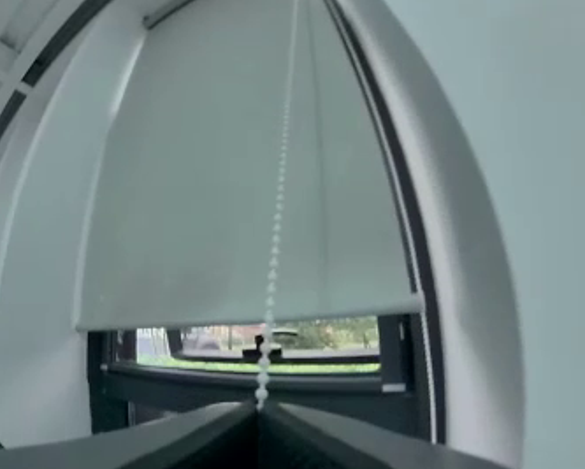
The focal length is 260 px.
The range from the camera to point [253, 346] is 68 centimetres.
The real-world distance between point [36, 144] and point [410, 431] is approximately 102 centimetres.
The distance from the camera to point [375, 422] is 32 centimetres.
In this image, the depth of point [36, 144] is roughly 51 centimetres.
Out of point [55, 440] and point [111, 44], closest to the camera is point [55, 440].
Looking at point [162, 341] and point [410, 431], what sits nearer the lens is point [410, 431].
